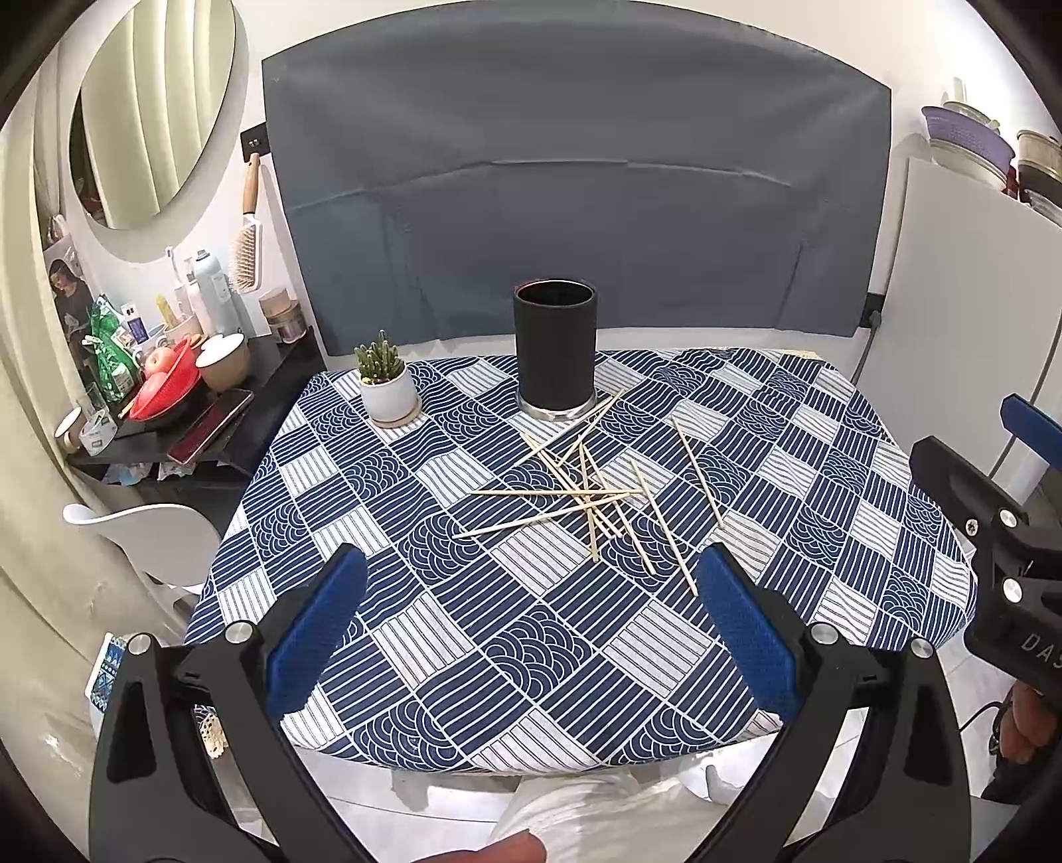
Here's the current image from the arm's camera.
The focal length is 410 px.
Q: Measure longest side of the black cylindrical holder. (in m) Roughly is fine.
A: 0.19 metres
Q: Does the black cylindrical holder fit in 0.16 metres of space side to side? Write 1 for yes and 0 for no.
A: 1
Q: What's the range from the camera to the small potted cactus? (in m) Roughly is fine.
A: 0.52 metres
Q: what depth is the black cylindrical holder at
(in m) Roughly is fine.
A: 0.46 metres
